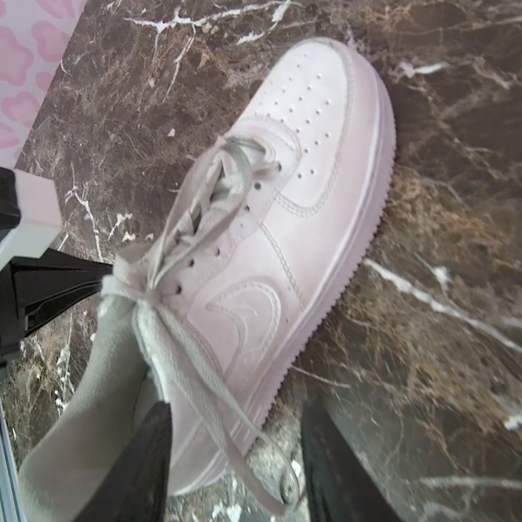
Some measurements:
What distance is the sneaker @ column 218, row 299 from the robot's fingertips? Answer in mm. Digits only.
69
